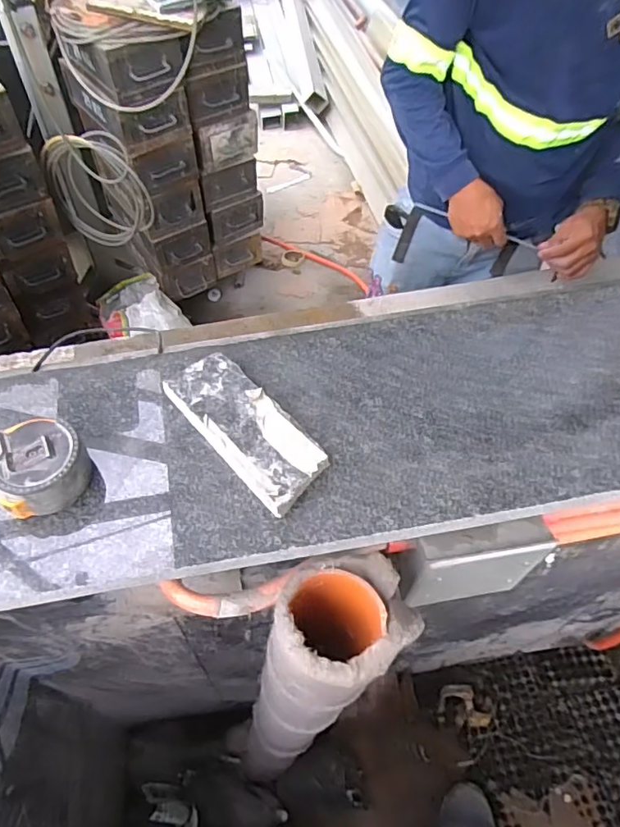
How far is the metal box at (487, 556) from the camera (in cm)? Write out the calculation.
Opposite edges: (402, 576), (555, 547)
Actual size ≈ 14.6 cm
Size in pixels = √((555 − 402)² + (576 − 547)²) = 156 px
Focal length ≈ 530 px
Distance = focal length × actual size / size in pixels = 530 × 14.6 / 156 = 49.6 cm
